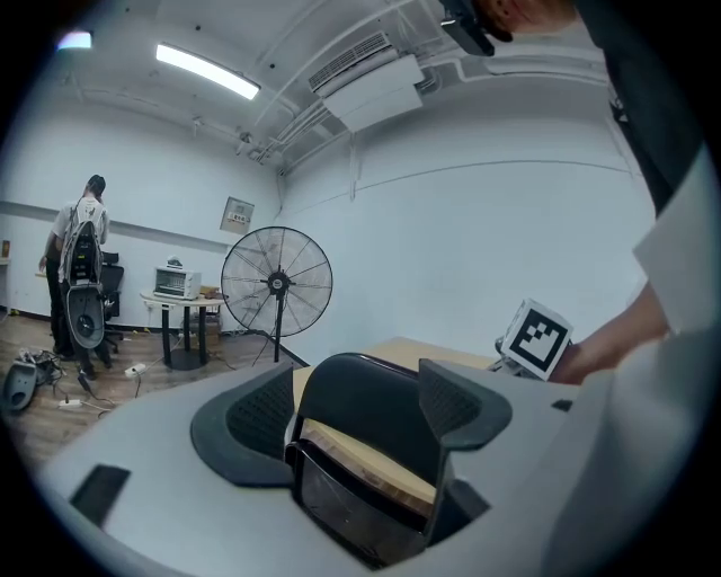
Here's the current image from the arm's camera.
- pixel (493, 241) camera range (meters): 1.003
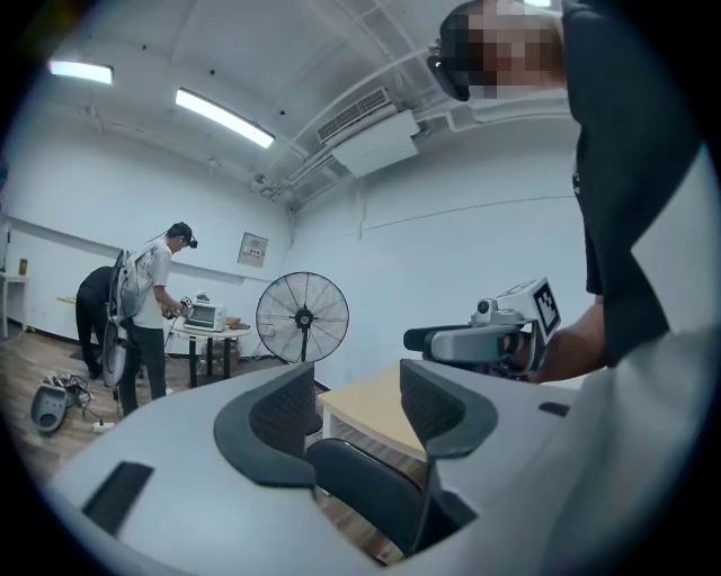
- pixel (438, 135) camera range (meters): 1.665
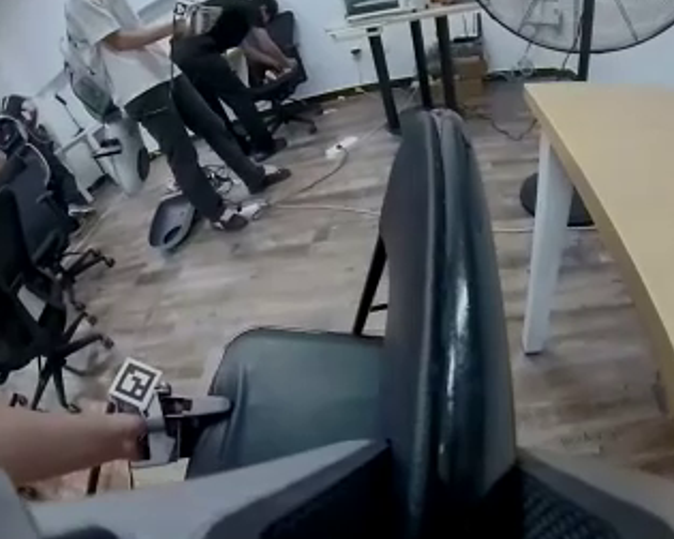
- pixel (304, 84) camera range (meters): 3.042
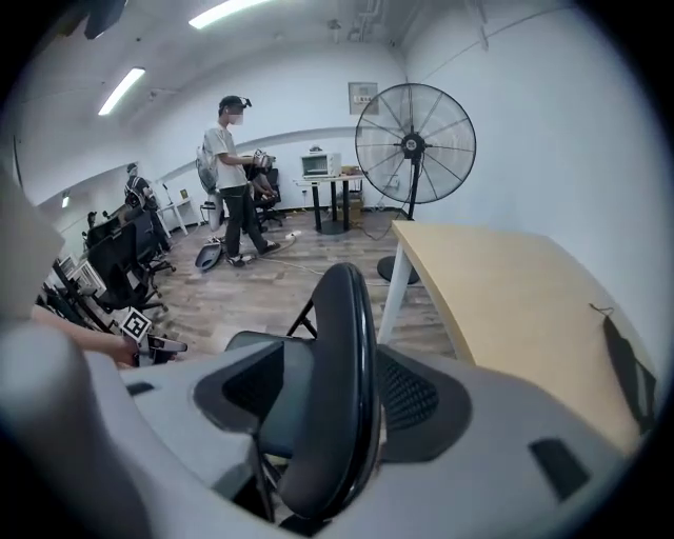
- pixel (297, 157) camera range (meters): 2.571
